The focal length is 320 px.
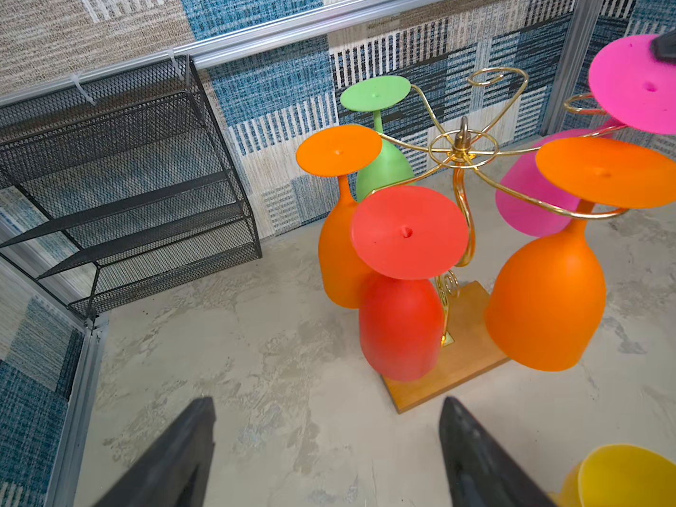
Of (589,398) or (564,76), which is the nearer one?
(589,398)

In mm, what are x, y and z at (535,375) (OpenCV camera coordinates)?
(272, 157, 467)

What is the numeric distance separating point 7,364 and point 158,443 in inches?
25.73

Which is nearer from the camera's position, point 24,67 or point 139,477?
point 139,477

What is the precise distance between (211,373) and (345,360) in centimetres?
22.4

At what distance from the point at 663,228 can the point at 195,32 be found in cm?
85.8

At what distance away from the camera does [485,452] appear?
7.8 centimetres

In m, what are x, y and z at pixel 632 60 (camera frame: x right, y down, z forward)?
(0.196, -0.121, 0.215)

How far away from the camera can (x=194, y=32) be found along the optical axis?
0.461 m

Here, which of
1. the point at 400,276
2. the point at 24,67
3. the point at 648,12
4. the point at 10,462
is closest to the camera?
the point at 400,276

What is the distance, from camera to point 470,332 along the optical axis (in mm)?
498

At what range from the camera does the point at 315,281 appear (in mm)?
628

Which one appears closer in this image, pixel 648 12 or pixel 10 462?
pixel 10 462

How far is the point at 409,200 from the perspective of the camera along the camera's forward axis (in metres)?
0.227

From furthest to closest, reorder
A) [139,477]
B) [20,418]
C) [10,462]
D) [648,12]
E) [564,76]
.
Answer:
[564,76] → [648,12] → [20,418] → [10,462] → [139,477]

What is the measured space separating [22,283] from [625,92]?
859mm

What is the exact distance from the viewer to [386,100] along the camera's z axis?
1.065ft

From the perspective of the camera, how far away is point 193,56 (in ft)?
1.432

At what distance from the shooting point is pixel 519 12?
0.642m

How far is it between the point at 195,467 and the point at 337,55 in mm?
624

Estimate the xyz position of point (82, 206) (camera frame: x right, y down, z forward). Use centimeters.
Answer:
(-46.7, -8.1, 55.7)

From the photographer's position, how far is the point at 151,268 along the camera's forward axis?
2.127ft

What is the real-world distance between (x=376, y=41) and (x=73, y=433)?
814 mm
